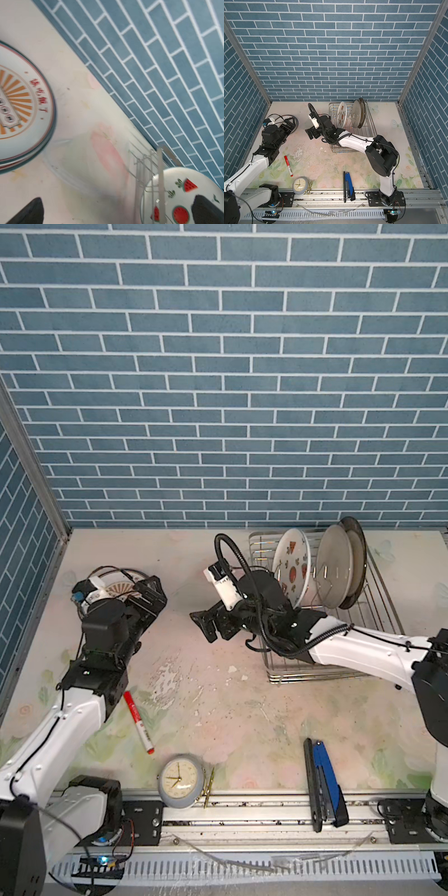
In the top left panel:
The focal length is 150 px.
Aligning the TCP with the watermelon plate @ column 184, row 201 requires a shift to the right.
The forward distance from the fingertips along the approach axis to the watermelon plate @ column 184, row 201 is 190 mm.
